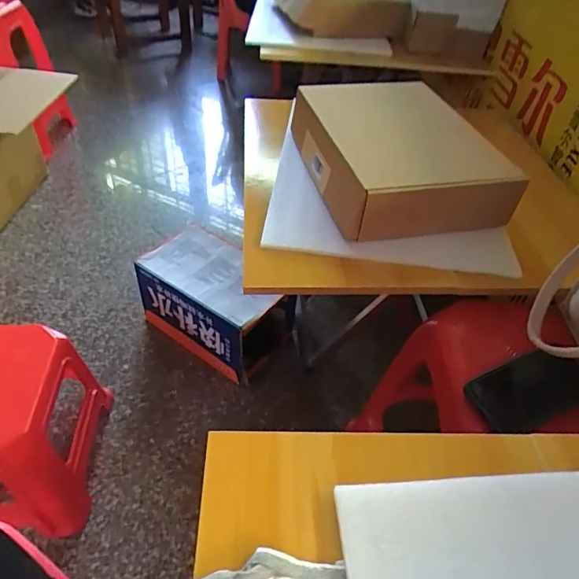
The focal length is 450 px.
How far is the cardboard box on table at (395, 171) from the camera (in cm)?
76.4
